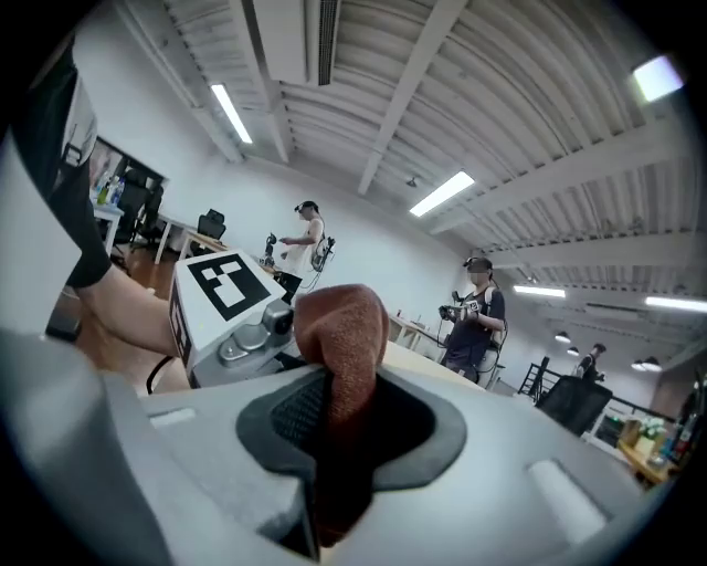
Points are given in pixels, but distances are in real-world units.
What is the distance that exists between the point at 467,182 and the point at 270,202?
11.447ft

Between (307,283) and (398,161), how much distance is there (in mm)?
2714

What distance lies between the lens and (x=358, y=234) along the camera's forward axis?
339.0cm

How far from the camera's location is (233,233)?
3.015 m

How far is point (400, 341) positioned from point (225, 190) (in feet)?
15.557

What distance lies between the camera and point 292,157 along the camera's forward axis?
3.058m

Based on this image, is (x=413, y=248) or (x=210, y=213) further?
(x=413, y=248)

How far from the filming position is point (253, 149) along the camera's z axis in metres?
2.848

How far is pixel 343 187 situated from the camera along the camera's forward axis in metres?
3.273

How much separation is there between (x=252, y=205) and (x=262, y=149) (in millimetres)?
1373

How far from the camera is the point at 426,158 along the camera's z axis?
2002 millimetres

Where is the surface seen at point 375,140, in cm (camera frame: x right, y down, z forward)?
(31.2, -219.6, 210.1)

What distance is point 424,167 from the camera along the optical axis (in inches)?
86.39

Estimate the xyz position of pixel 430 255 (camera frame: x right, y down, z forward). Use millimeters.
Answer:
(1749, -631, 3642)

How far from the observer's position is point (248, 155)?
285.6 cm

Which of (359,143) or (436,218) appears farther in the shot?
(436,218)

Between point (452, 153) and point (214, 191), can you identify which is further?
point (214, 191)
